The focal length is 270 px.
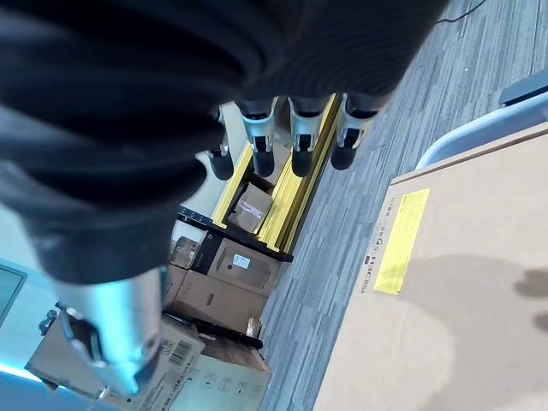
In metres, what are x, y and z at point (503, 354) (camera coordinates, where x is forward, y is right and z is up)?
(0.149, 0.138, -0.075)

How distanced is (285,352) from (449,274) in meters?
1.088

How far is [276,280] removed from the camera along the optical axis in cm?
150.7

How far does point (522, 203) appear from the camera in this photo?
175 mm

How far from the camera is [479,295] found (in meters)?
0.174

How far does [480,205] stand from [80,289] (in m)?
0.253

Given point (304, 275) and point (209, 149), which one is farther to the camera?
point (304, 275)

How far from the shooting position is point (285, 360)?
112.9 cm

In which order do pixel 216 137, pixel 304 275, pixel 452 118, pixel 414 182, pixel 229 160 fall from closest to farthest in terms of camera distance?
pixel 216 137, pixel 229 160, pixel 414 182, pixel 452 118, pixel 304 275

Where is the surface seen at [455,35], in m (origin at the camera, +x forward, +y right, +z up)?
(1.000, 0.743, 0.696)

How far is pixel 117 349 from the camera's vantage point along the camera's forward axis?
80 millimetres

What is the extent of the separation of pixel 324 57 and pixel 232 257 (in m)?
1.544

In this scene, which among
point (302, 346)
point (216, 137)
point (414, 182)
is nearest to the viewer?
point (216, 137)

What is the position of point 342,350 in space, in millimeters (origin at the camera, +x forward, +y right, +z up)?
(270, 84, -130)

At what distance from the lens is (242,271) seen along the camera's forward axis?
63.06 inches

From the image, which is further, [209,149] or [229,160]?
[229,160]

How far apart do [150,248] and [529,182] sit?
9.29 inches

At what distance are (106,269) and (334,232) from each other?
46.21 inches

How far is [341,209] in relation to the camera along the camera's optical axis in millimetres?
1209

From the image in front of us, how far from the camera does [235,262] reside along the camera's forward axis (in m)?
1.586

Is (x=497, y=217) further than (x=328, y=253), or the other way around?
(x=328, y=253)

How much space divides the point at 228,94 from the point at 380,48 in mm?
41

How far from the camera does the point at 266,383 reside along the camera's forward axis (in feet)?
4.133
